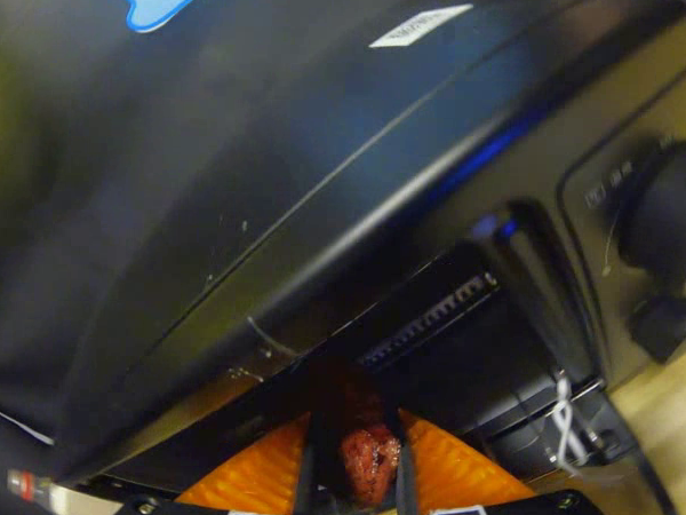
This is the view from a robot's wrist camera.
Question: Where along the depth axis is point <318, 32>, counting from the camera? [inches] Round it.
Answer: The depth is 11 inches.

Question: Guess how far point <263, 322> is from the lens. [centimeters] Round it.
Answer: Somewhere near 6 centimeters.

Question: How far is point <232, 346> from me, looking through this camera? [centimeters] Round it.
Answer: Maybe 6 centimeters.

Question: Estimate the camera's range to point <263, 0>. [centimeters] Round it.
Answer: About 26 centimeters.

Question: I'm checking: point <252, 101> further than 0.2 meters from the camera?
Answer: yes

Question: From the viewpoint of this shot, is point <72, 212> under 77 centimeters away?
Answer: yes

